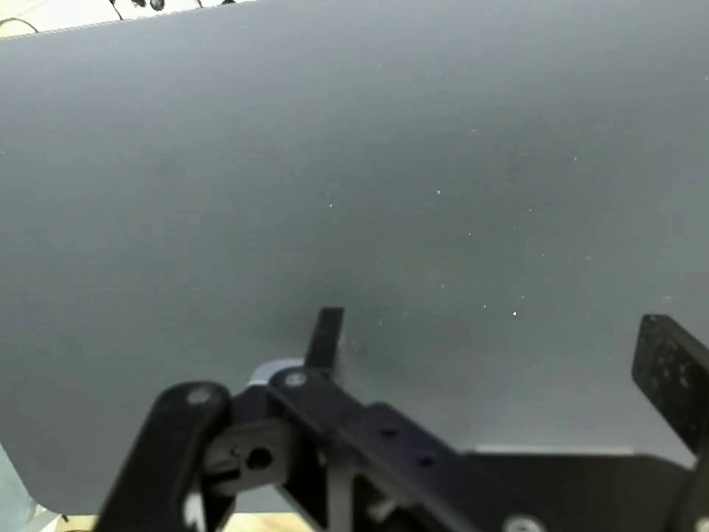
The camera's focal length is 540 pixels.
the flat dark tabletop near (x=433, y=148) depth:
22.2 in
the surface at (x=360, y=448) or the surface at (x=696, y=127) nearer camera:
the surface at (x=360, y=448)
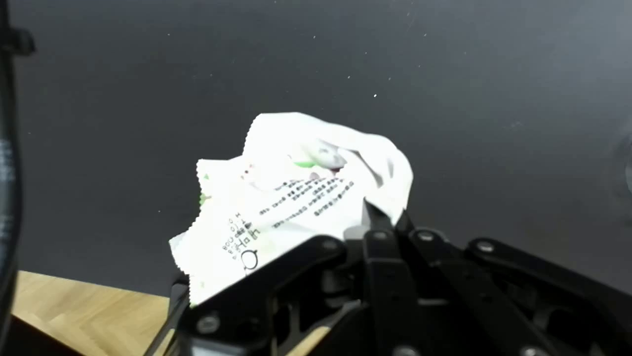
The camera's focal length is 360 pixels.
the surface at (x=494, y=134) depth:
16.7 in
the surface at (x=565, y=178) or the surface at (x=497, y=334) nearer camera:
the surface at (x=497, y=334)
